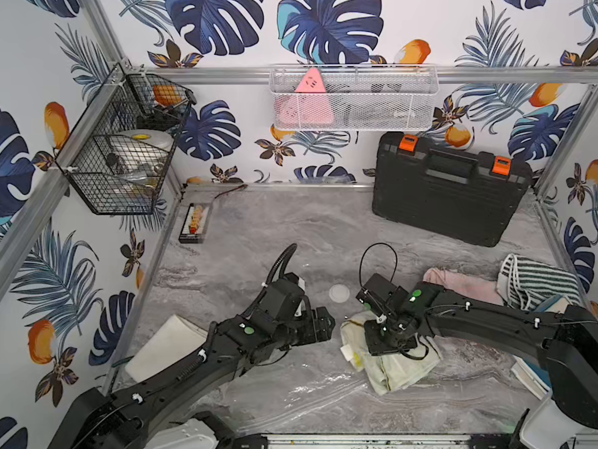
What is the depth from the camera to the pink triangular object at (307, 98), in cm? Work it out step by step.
Opposite edges: (307, 70), (307, 127)
Real size ≈ 13.1 cm
Size in the image = 127 − 70 = 57 px
Focal length ≈ 380 px
Depth = focal length × real size / size in the image = 380 × 13.1 / 57 = 87.3 cm
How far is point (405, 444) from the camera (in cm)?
78.6
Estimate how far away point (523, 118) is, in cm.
106.9
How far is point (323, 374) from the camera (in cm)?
86.9
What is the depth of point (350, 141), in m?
1.139
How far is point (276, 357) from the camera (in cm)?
88.7
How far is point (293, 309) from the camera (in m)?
0.673
